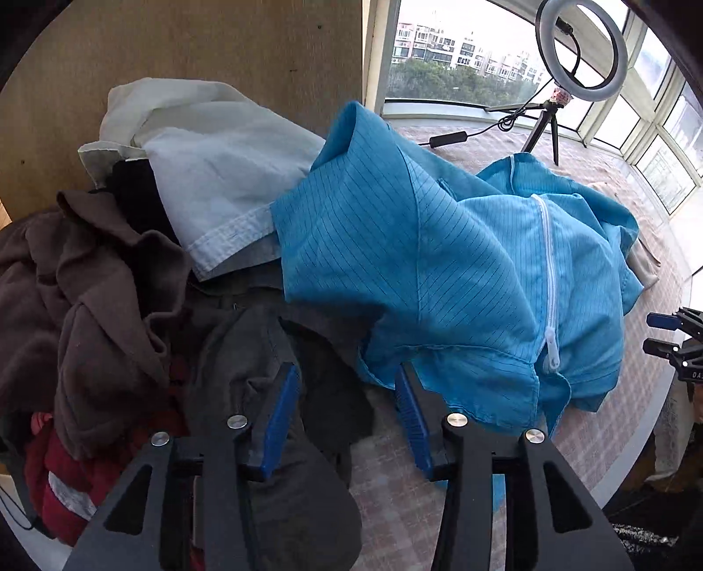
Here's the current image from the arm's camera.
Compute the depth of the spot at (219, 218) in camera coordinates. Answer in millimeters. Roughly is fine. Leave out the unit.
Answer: 180
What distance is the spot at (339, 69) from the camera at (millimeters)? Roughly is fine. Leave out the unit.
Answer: 233
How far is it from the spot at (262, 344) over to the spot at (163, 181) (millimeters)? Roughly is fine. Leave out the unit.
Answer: 144
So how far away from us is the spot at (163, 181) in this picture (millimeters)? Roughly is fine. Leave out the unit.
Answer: 155
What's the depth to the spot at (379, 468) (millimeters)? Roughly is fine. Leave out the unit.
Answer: 202
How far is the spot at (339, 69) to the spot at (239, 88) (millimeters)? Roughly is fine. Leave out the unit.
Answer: 118
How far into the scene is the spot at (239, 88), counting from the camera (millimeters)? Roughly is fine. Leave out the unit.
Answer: 211
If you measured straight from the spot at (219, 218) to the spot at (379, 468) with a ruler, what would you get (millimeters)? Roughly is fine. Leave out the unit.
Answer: 246
